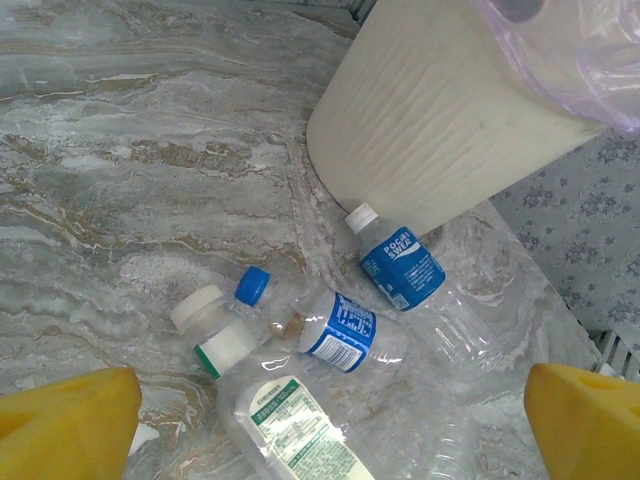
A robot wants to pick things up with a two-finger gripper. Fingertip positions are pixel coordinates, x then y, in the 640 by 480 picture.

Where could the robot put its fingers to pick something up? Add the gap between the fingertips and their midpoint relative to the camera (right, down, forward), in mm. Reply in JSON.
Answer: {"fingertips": [[223, 256], [262, 336]], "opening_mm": 76, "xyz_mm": [-69, 46, 328]}

